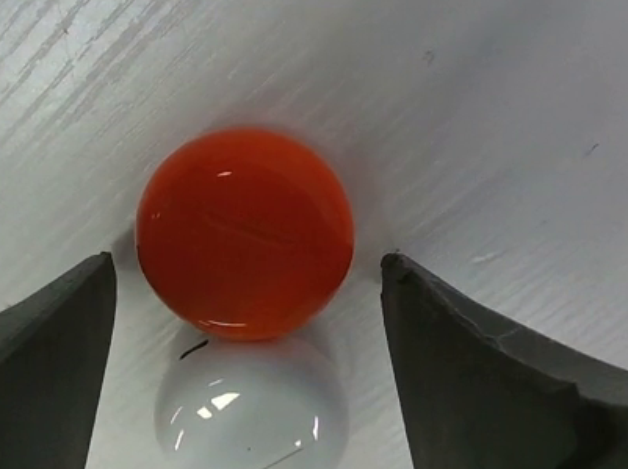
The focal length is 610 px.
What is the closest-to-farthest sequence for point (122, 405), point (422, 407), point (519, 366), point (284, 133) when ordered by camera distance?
1. point (519, 366)
2. point (422, 407)
3. point (284, 133)
4. point (122, 405)

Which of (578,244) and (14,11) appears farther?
(578,244)

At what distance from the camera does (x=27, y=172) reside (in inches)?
5.55

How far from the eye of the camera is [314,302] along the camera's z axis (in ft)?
0.451

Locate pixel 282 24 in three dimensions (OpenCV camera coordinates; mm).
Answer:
(-7, -46, 131)

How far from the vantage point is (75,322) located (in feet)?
0.365

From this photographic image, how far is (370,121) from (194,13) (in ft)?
0.151

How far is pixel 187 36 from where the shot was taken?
0.131 metres

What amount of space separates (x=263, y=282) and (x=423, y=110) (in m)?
0.053

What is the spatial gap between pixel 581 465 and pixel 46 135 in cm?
12.5

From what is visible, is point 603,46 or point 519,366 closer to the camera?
point 519,366

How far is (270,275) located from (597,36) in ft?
0.288

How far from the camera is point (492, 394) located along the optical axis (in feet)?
0.281

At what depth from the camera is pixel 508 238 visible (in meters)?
0.152

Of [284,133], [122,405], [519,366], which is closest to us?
[519,366]

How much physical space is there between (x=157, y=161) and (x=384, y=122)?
54 mm

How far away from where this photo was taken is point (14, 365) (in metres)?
0.083

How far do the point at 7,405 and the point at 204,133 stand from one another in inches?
3.04

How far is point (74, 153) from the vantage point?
0.140 metres

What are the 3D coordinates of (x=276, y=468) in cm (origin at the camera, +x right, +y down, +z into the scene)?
(-1.0, 5.7, 15.3)

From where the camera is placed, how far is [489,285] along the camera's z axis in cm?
15.7

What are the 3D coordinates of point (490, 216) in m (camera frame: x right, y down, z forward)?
(0.042, -0.004, 0.150)

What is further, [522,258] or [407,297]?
[522,258]
